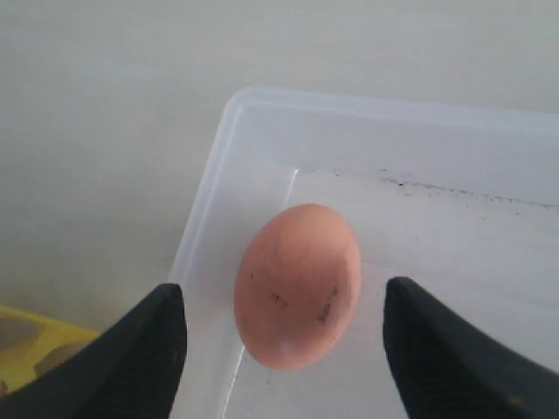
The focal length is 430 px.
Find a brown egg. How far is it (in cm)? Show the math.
Pixel: (298, 285)
Opposite edges: (270, 367), (324, 207)
Apparent size = sqrt((324 - 270)^2 + (367 - 207)^2) = 169 px
Physical size ≈ 5.7 cm
Depth = focal length * physical size / apparent size = 430 * 5.7 / 169 = 14.5 cm
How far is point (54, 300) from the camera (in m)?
0.22
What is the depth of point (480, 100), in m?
0.18
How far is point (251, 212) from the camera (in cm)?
17.7
